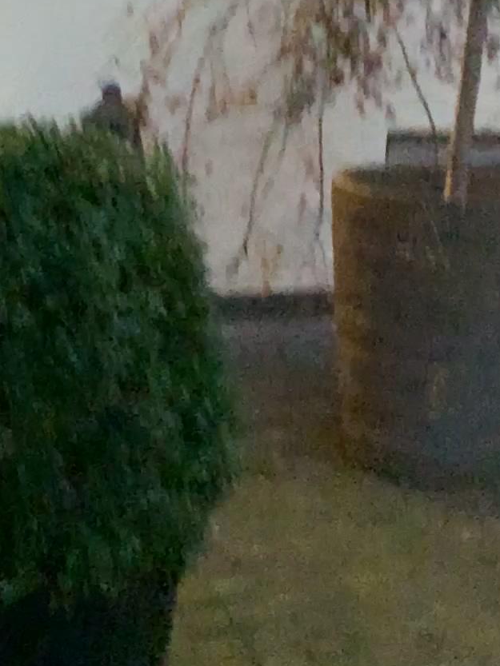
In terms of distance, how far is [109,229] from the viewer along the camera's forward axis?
1841mm

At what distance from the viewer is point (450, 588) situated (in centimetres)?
265

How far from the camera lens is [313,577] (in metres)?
2.65

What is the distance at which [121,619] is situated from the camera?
209 centimetres

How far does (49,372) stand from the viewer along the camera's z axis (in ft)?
5.96

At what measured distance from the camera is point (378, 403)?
3215mm

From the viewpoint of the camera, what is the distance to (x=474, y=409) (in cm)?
319

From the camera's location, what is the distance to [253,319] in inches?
166

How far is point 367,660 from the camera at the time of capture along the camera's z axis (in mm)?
2426
